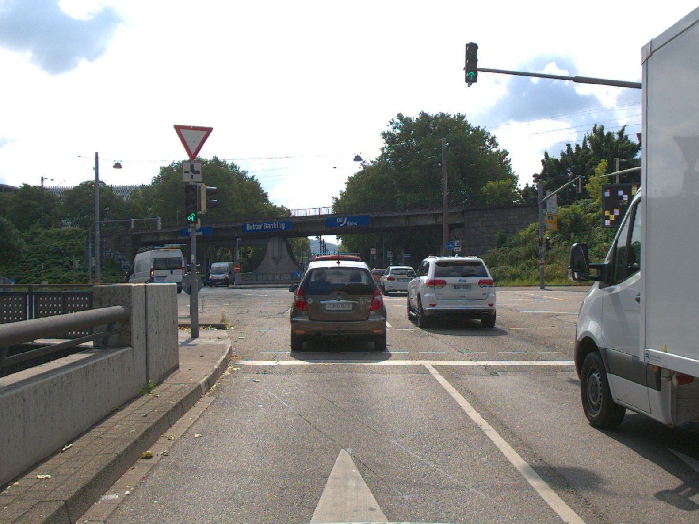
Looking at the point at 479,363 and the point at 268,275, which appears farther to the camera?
the point at 268,275

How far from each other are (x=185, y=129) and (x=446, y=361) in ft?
28.2

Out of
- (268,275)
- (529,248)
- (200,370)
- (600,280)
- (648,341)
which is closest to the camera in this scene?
(648,341)

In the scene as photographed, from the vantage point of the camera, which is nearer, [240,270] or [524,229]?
[524,229]

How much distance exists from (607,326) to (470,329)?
32.0ft

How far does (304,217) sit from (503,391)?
65.3 m

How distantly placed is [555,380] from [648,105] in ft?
14.8

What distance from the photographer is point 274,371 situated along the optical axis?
31.7ft

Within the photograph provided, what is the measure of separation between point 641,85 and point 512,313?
54.2 ft

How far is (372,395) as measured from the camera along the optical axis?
8174 mm

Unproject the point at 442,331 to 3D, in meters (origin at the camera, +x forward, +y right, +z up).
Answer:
(16.01, 2.09, -1.48)

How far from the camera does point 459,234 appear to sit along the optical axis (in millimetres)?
64033

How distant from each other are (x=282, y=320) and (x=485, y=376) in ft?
34.7

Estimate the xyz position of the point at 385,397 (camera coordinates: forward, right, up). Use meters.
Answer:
(8.01, 0.40, -1.45)

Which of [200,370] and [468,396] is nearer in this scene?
[468,396]

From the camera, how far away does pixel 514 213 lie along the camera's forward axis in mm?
60688

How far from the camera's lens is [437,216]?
66.0 m

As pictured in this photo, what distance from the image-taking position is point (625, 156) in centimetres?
579

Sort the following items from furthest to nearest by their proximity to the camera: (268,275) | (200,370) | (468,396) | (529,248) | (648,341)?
(268,275), (529,248), (200,370), (468,396), (648,341)

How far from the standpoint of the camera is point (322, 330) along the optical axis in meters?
13.5

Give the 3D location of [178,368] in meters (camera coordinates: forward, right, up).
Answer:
(8.78, -2.10, -1.25)

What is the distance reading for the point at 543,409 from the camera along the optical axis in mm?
7426

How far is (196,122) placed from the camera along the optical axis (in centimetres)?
1668
